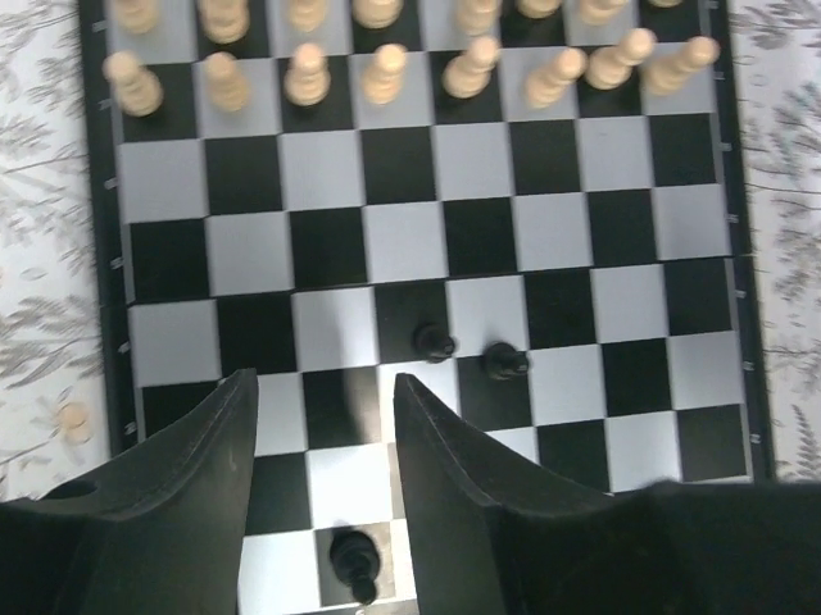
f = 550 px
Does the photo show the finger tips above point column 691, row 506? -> yes
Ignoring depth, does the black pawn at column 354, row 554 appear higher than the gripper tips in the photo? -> no
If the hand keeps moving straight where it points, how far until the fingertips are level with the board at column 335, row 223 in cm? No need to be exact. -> 9 centimetres
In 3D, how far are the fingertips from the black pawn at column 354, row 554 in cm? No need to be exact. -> 10 centimetres
